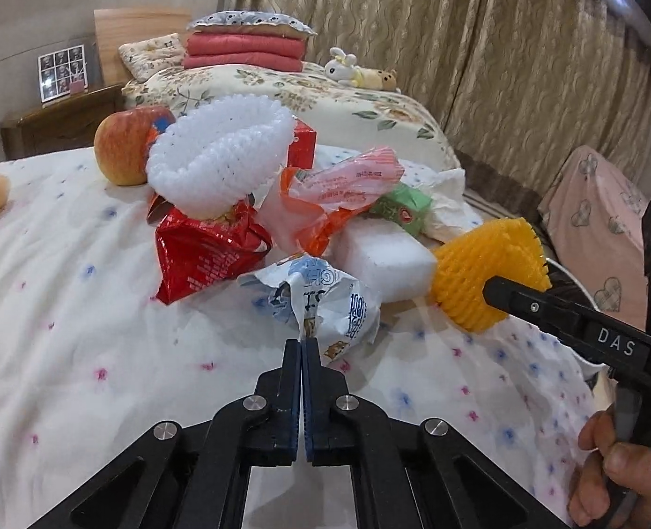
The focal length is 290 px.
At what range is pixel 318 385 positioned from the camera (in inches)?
3.48

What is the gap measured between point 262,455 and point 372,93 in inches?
46.77

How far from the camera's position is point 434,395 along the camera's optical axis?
14.3cm

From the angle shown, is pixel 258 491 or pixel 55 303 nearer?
pixel 258 491

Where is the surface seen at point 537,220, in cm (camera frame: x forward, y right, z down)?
(182.4, 169.8, -35.7)

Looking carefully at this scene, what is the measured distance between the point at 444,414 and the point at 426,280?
0.275 feet

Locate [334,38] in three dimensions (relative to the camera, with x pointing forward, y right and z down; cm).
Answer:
(155.7, 10.8, -156.3)

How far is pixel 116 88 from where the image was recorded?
31.99 inches

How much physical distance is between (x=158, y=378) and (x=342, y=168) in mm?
160

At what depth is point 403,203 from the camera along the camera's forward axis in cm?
21.1

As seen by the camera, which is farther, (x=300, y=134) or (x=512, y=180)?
(x=512, y=180)

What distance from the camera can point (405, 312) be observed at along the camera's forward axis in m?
0.188

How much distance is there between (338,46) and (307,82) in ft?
3.426

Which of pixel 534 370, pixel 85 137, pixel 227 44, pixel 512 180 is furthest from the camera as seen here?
pixel 512 180

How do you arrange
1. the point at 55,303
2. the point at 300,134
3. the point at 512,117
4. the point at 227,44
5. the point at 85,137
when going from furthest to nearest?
the point at 512,117 → the point at 227,44 → the point at 85,137 → the point at 300,134 → the point at 55,303

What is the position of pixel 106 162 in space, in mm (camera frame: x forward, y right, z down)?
(208, -208, -102)

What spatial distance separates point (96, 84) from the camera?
0.815 meters

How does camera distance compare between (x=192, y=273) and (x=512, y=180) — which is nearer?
(x=192, y=273)

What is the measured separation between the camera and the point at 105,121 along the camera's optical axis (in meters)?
0.192

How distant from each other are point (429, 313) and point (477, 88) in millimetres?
2010

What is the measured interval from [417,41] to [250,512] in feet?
7.174

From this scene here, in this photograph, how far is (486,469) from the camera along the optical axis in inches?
1.93

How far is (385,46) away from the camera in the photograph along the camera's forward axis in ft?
4.967
